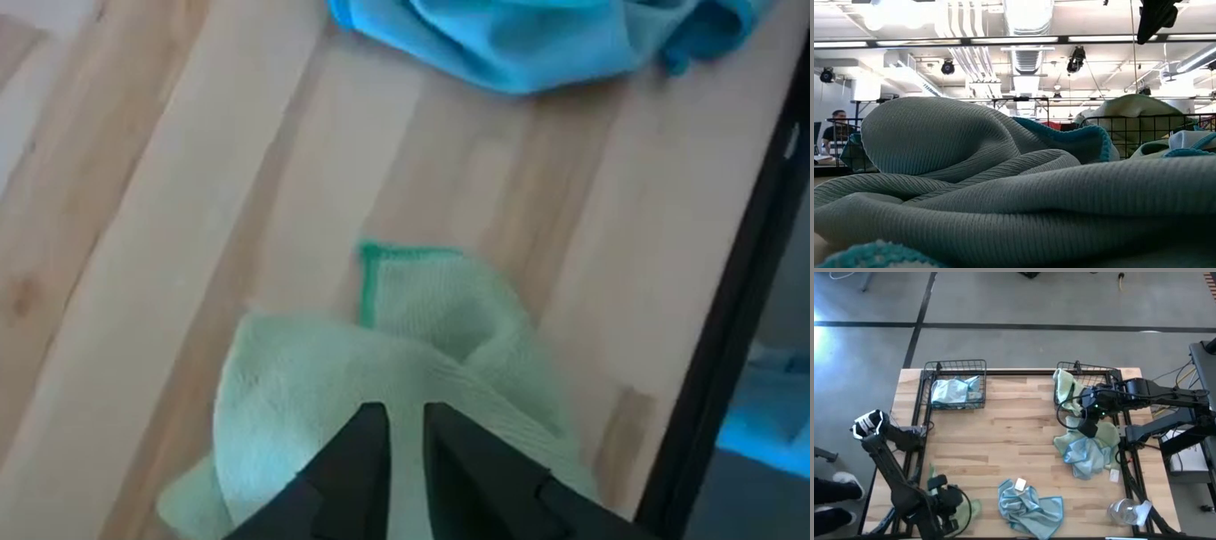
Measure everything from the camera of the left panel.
gripper axis vs the pale green microfiber towel at x=316, y=382: inside 2 cm? (yes/no)
no
Given the gripper's current pointing direction, how far ahead of the fingertips is the pale green microfiber towel at x=316, y=382?
9.1 cm
